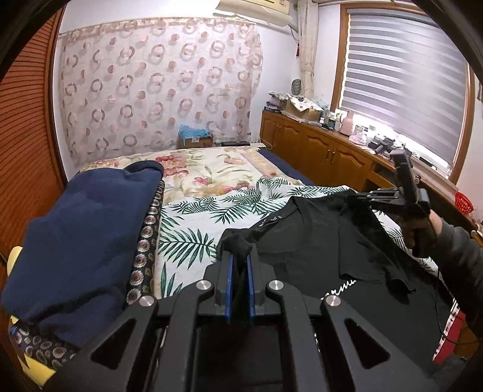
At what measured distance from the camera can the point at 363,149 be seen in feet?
3.564

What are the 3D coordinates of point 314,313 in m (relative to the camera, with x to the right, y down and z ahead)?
(0.031, 0.047, 0.062)

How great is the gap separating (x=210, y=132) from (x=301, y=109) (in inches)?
37.58

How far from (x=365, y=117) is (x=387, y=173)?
0.696 meters

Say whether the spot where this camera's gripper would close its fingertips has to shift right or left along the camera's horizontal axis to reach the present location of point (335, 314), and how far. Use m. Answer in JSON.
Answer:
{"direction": "right", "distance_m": 0.037}

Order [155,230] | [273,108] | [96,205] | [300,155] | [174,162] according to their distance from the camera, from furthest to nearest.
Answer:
1. [273,108]
2. [300,155]
3. [174,162]
4. [155,230]
5. [96,205]

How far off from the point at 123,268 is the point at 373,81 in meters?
2.028

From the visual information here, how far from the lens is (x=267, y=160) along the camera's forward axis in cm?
127.3

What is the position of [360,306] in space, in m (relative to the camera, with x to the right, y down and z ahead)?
(0.161, 0.142, 0.178)

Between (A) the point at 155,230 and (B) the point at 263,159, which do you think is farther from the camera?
(B) the point at 263,159

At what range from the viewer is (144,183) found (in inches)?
8.39

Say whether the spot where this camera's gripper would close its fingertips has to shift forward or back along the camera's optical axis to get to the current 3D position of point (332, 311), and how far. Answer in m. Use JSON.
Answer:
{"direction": "back", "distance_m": 0.073}

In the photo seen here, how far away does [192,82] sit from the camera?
155.1 cm

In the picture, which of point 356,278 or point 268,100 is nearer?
point 356,278

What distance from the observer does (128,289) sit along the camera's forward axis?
0.130m

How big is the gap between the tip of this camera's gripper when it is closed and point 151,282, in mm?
103

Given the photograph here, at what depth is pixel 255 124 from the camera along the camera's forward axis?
214.8 centimetres

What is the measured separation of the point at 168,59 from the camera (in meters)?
1.301

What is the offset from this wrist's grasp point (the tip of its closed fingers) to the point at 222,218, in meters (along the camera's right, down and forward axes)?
(-0.031, -0.002, 0.197)

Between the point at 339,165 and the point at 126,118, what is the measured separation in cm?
197.5

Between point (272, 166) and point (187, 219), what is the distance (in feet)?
3.187

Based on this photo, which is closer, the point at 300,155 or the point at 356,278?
the point at 356,278

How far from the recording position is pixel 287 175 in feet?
3.619

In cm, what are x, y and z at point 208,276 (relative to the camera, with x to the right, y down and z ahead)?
(-1.6, 3.9, 8.7)

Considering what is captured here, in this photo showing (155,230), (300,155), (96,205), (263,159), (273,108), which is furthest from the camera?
(273,108)

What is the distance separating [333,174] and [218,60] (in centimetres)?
157.6

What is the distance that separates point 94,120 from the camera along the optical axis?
1.268 metres
